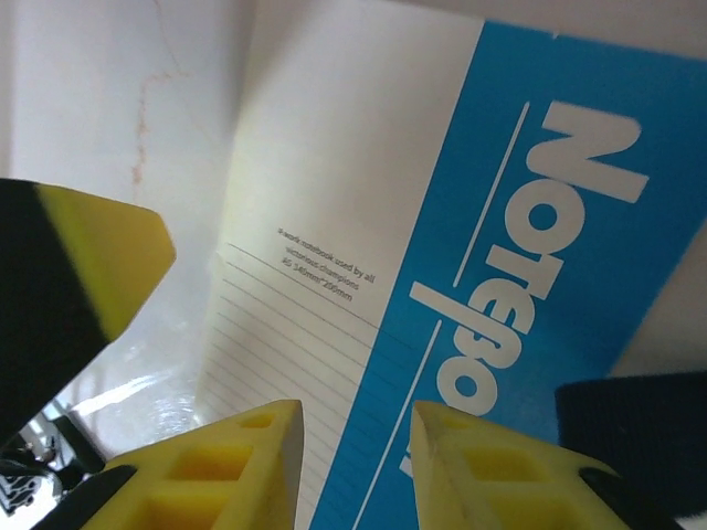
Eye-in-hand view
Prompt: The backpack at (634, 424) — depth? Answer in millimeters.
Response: Depth: 89 millimeters.

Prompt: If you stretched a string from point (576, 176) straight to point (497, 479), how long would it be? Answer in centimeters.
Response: Looks like 7.4 centimeters.

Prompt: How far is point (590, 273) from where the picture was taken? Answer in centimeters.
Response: That's 10.8 centimeters.

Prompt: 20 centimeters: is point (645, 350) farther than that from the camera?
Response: No.

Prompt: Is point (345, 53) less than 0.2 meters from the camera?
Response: Yes.

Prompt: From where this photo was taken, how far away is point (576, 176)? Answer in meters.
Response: The camera is 0.106 meters from point (576, 176).

